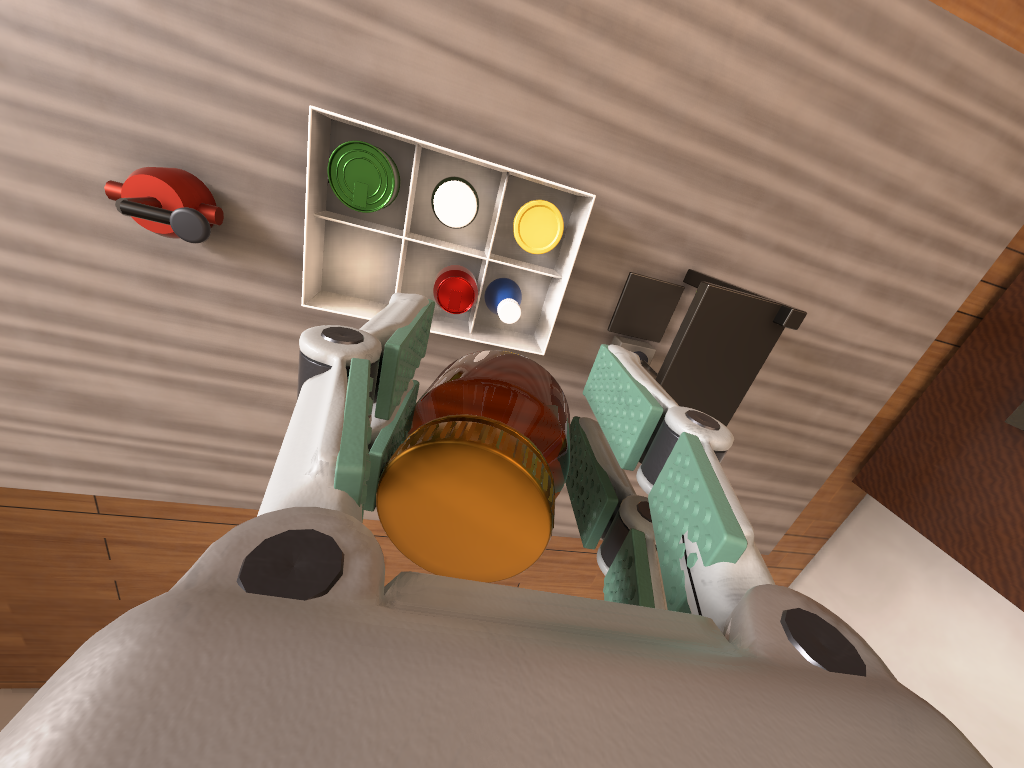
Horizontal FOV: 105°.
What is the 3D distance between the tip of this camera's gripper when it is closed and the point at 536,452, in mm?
28

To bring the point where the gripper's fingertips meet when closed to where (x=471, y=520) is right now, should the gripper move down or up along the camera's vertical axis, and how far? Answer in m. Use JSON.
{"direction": "down", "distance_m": 0.028}

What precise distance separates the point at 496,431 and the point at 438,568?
45 mm

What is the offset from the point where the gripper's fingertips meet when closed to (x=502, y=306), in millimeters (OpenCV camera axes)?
(-8, -101, 343)

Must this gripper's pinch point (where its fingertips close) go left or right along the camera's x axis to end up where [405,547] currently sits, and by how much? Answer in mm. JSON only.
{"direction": "left", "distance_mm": 27}

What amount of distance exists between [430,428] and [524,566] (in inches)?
1.77

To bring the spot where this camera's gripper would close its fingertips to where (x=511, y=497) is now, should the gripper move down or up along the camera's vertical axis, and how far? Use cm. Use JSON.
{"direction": "down", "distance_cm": 2.0}

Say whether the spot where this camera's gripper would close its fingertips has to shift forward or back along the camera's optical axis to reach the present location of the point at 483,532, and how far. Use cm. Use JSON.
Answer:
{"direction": "back", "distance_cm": 2.6}

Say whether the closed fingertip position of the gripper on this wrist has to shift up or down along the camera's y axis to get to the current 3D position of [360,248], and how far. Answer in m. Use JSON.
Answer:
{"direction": "up", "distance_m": 0.179}

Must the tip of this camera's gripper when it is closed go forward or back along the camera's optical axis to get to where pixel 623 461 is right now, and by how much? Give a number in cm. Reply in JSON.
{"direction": "back", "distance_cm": 2.4}

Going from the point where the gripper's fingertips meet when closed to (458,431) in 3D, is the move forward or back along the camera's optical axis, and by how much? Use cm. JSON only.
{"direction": "back", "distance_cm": 3.2}

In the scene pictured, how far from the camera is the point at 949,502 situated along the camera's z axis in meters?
1.610

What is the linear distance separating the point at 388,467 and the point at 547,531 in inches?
1.71

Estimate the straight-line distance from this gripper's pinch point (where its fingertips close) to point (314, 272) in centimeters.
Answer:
43.7

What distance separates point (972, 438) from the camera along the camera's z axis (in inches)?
62.09

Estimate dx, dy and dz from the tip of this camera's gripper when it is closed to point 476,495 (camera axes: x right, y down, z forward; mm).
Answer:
(-6, 20, -30)

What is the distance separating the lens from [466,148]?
1.520 ft

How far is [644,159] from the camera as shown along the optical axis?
494 mm

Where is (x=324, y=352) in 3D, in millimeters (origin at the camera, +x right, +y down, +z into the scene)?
(-36, -6, 75)

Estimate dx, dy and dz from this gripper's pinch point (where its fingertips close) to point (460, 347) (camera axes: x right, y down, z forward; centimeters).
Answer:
(-7.3, -6.2, 44.8)
